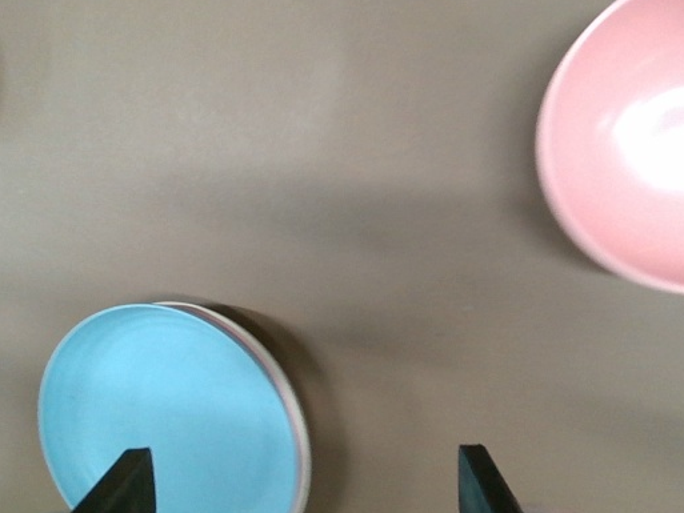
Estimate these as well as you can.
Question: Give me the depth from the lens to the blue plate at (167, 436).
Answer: around 374 mm

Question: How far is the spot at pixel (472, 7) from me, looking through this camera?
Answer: around 284 mm

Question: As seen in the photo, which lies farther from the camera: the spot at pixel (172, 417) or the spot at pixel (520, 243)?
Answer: the spot at pixel (172, 417)

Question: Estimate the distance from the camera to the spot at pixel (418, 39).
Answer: around 298 mm

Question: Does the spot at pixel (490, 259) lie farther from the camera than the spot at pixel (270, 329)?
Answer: nope

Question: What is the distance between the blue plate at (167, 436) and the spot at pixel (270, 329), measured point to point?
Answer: around 114 mm

